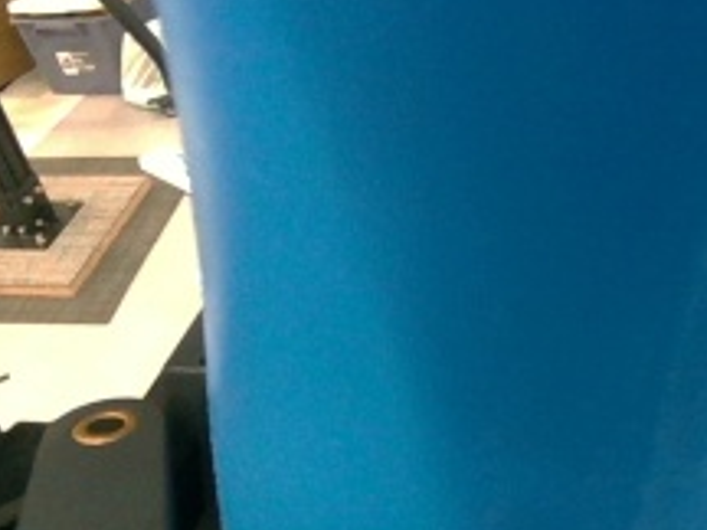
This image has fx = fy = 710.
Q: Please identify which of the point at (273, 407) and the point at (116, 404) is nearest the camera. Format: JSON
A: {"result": "point at (273, 407)"}
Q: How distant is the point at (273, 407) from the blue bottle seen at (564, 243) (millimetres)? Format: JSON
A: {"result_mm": 29}
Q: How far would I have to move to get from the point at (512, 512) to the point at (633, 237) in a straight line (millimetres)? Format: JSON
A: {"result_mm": 24}
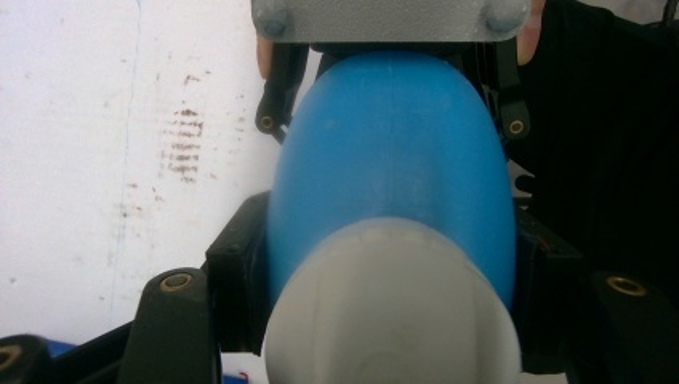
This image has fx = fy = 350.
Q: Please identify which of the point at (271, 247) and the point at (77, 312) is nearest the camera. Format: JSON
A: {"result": "point at (271, 247)"}
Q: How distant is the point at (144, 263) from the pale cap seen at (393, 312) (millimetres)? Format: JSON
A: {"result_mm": 375}
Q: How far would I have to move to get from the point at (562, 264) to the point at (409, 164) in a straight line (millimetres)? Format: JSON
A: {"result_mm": 38}
